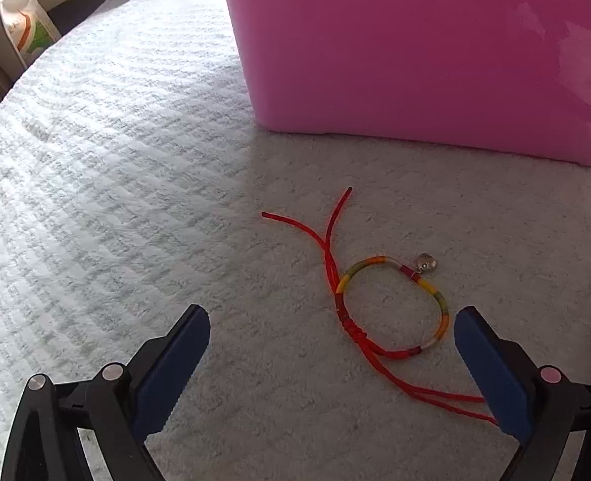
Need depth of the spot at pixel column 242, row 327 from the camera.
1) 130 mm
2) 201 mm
1)
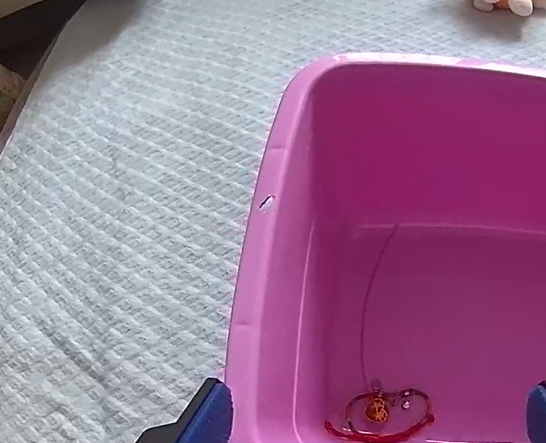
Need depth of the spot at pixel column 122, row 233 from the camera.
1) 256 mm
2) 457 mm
2)
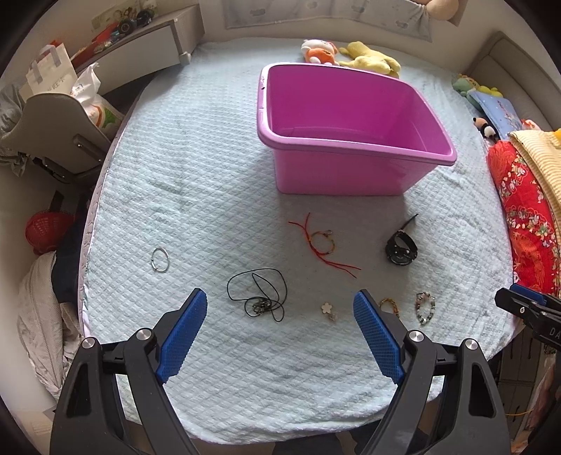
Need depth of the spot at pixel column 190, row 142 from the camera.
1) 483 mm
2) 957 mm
1)
